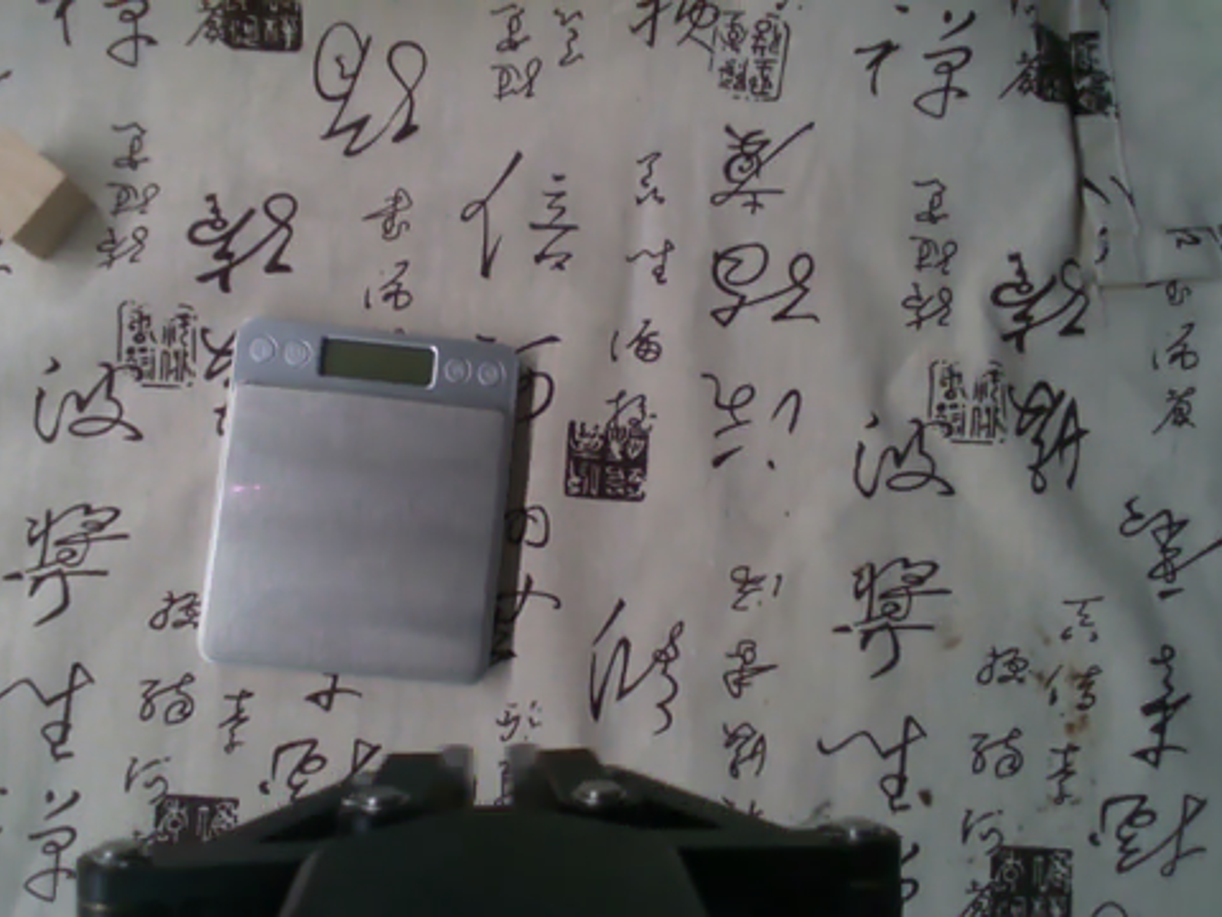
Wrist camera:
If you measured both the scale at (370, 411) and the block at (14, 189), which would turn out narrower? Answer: block
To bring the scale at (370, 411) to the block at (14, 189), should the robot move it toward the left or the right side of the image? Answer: left
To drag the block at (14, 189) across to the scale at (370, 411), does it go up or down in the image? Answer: down
